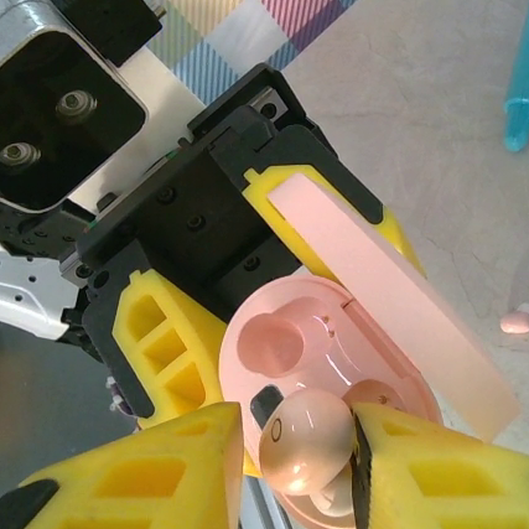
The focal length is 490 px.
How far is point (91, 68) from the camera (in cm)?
10.5
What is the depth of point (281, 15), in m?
0.66
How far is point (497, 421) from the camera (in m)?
0.08
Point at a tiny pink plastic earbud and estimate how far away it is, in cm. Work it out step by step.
Position in the image: (307, 435)
Endpoints: (282, 492), (331, 394)
Apparent span = √((331 - 282)² + (492 - 394)²) = 110 px
Real span ≈ 1.8 cm
Distance from the camera = focal length × real span / apparent span = 490 × 1.8 / 110 = 8.0 cm
